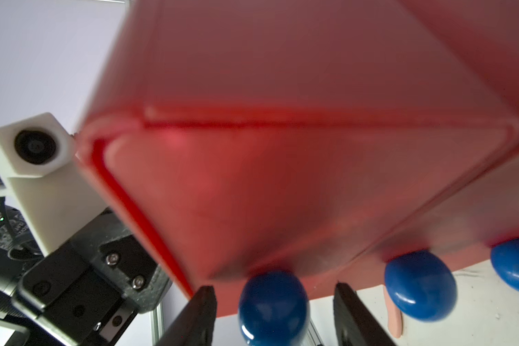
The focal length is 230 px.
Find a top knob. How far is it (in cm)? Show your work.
Position in the image: (272, 313)
Edge pixels: (239, 320), (309, 310)
Apparent span = sqrt((309 - 239)**2 + (320 - 310)**2) = 71 px
Physical span ~ 2.8 cm
Distance = focal length * physical span / apparent span = 230 * 2.8 / 71 = 9.1 cm
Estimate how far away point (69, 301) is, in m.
0.146
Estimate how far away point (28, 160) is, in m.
0.144
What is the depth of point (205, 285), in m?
0.092
